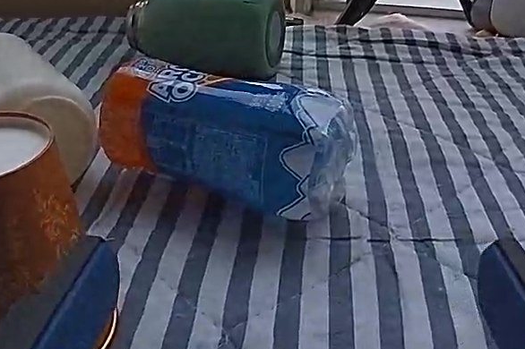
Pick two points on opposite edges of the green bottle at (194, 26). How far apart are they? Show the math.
Physical size: about 13.2 cm
Edges: (126, 20), (283, 35)
Size in the image = sqrt((283 - 126)^2 + (35 - 20)^2) = 158 px
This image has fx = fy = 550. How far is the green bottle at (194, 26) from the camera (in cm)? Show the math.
Depth = focal length * physical size / size in the image = 550 * 13.2 / 158 = 45.9 cm
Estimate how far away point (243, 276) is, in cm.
23.5
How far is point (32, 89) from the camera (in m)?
0.257
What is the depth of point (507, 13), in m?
0.578
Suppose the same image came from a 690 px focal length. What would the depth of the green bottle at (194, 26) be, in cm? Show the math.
Depth = focal length * physical size / size in the image = 690 * 13.2 / 158 = 57.6 cm
